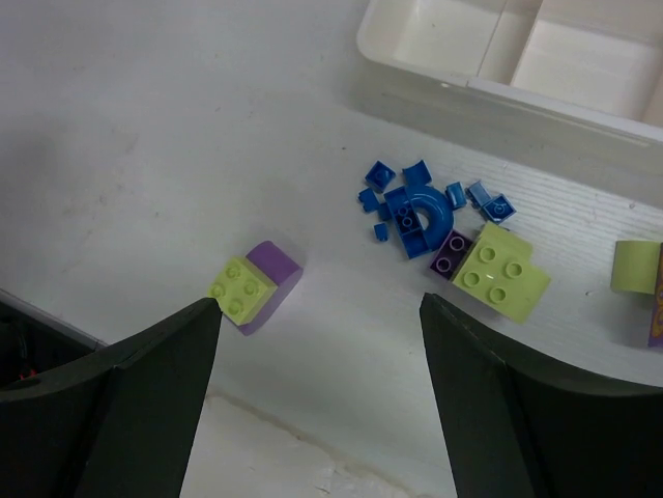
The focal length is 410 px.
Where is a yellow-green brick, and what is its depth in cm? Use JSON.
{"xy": [501, 272], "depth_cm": 22.4}
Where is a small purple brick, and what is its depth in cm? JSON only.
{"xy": [451, 255], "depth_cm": 26.8}
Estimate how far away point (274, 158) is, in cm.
31.6
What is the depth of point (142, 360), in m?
0.091
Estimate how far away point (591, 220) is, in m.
0.268
